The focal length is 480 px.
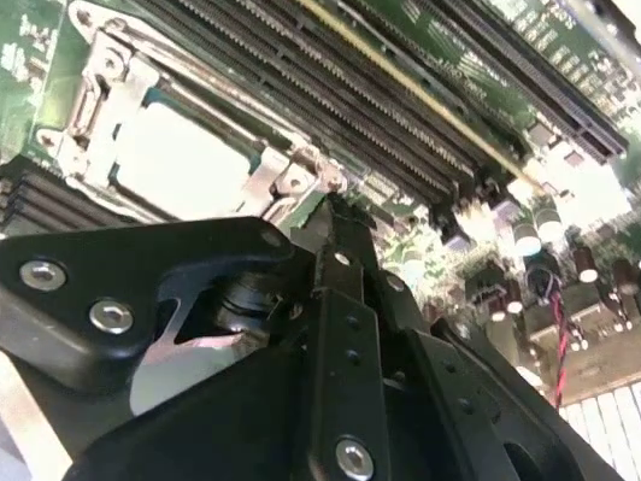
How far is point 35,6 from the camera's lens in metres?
0.143

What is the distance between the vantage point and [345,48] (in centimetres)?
13.6

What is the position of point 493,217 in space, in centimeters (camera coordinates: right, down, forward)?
(5.3, -0.7, 14.9)

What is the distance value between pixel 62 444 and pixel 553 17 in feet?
0.464

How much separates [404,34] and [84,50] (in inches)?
3.92

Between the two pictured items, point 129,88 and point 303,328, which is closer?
point 303,328

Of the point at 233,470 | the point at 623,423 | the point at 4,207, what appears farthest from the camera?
the point at 4,207

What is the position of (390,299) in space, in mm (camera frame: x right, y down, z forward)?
(17, 14, 115)

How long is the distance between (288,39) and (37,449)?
116 mm

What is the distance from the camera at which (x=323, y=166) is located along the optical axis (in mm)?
165

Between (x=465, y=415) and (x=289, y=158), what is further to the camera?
(x=289, y=158)

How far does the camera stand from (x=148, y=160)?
167 mm

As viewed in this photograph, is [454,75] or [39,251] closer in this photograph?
[39,251]

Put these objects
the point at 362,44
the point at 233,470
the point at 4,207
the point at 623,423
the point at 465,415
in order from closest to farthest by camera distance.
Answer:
the point at 233,470, the point at 465,415, the point at 362,44, the point at 623,423, the point at 4,207

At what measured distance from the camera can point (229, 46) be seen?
139 mm

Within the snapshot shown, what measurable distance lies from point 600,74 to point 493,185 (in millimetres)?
40

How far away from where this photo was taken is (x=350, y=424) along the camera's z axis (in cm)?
6.7

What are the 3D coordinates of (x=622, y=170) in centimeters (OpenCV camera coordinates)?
(9.4, -2.2, 15.1)

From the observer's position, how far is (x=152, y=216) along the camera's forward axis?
0.184 meters

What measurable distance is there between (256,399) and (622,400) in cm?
15.0

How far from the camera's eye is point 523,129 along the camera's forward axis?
14.6 cm

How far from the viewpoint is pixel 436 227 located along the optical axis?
0.525ft

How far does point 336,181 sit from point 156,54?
0.232 ft
